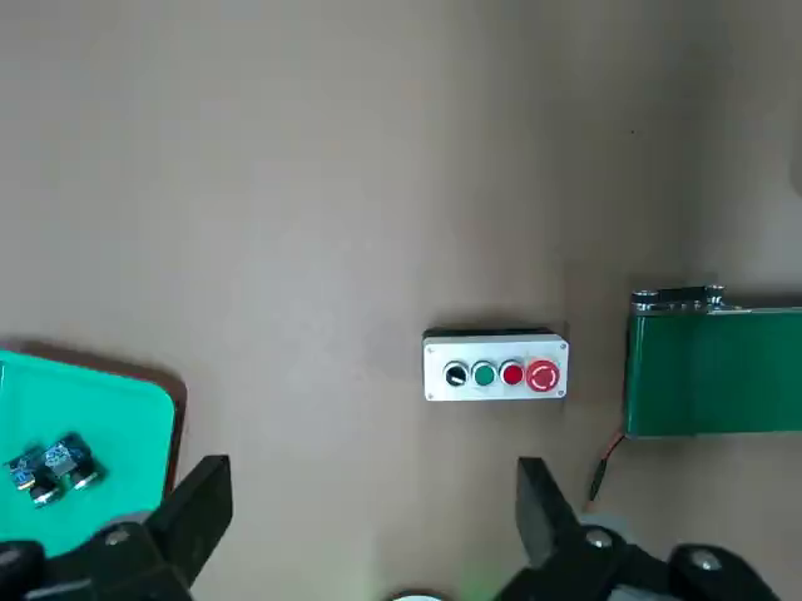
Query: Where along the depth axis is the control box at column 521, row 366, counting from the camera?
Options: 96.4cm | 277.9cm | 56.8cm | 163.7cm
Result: 56.8cm
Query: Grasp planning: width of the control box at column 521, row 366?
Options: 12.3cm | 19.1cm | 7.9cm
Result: 7.9cm
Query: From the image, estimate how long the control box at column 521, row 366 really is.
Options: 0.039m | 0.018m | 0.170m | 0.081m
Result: 0.170m
